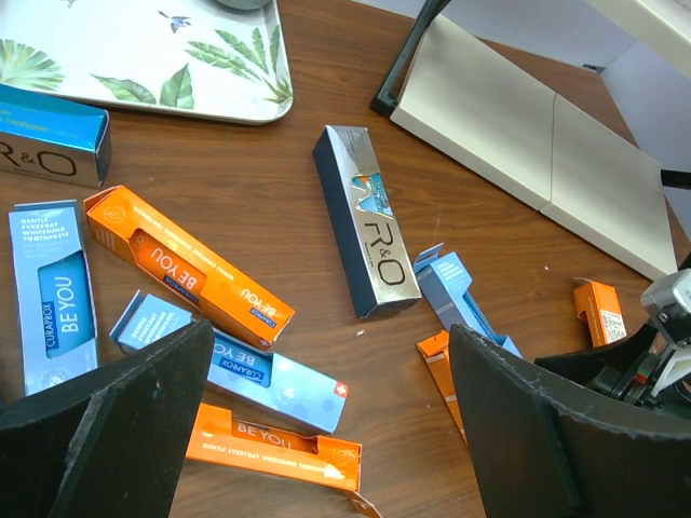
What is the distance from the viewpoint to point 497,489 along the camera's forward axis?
0.101 m

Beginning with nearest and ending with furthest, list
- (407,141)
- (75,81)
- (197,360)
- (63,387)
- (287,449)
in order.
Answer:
(63,387) → (197,360) → (287,449) → (75,81) → (407,141)

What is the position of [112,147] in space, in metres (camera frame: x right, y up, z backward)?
(-0.204, 0.098, -0.355)

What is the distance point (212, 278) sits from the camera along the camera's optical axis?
0.306 meters

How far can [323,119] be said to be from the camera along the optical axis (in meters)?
0.469

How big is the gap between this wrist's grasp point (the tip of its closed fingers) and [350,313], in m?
0.234

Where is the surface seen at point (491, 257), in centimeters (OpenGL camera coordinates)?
(16.1, 0.6, -48.5)

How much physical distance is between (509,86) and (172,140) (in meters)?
0.479

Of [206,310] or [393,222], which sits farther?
[393,222]

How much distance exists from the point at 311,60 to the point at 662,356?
0.458 meters

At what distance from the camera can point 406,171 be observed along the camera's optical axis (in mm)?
488

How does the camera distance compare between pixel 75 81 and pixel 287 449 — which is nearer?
pixel 287 449

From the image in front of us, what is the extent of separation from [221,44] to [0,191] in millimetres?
258

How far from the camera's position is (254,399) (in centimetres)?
28.7

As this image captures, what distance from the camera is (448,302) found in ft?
1.311

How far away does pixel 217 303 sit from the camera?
0.983 ft

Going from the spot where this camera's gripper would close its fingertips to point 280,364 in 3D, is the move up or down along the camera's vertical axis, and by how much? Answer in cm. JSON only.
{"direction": "down", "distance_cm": 4.9}

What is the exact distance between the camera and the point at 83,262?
28.9cm

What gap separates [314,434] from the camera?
0.313 meters

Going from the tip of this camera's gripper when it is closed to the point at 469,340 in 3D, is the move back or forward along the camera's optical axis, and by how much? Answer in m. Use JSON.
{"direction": "back", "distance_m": 0.023}

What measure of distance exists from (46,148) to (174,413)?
273 millimetres

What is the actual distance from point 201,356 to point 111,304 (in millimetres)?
212

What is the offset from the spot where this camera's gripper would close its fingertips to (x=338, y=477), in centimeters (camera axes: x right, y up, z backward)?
(-0.1, -12.0, -13.3)

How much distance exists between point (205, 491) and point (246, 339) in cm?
10.5

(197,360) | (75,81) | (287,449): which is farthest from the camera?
(75,81)

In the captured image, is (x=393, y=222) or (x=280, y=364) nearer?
(x=280, y=364)

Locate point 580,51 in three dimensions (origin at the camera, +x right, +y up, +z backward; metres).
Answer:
(0.449, 0.416, -0.820)
